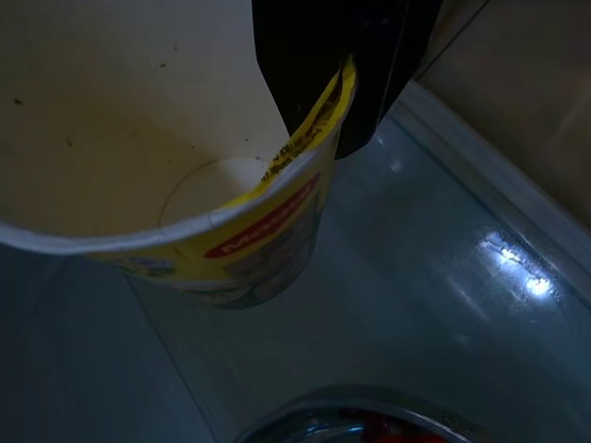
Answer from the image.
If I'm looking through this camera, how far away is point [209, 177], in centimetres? 15.0 centimetres
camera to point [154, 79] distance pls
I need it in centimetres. 11.6 centimetres
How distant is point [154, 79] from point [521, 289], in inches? 9.7 inches
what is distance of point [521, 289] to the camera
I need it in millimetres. 264 millimetres
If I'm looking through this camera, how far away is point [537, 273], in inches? 10.3 inches
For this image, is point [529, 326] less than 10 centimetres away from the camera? no
